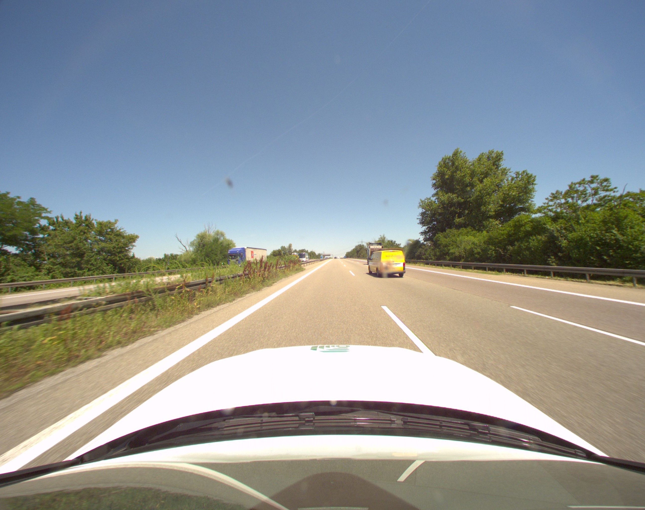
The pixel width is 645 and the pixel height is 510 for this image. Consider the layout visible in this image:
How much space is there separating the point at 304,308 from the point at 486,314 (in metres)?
4.81

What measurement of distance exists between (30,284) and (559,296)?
106ft

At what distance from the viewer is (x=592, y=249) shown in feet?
47.7

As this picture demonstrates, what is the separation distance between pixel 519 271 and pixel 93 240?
43.1 meters

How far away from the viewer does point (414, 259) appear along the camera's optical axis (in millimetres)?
44445

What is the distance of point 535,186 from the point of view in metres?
36.7

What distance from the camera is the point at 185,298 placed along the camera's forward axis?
696cm

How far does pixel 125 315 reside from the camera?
5.42 meters

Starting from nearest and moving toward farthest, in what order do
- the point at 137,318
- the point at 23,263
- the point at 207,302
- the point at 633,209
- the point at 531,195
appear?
the point at 137,318
the point at 207,302
the point at 633,209
the point at 23,263
the point at 531,195

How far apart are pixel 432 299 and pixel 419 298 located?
0.43m

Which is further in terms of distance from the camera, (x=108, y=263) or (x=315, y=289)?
(x=108, y=263)

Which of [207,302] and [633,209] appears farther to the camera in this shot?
[633,209]

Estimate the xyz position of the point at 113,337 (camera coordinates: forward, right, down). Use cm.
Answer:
(448, -395, 154)

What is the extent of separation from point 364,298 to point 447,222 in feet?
127

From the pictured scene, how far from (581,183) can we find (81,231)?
4602 centimetres

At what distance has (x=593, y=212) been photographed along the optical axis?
16.1m

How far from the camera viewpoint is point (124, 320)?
501 centimetres

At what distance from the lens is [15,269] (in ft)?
64.6

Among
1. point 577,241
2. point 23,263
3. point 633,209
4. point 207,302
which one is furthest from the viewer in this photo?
point 23,263

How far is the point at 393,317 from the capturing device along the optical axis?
19.5ft

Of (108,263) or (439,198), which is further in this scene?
(439,198)

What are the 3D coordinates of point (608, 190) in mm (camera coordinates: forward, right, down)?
(16657, 19402, -4274)

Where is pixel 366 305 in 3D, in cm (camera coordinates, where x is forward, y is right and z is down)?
(739, 120, 156)
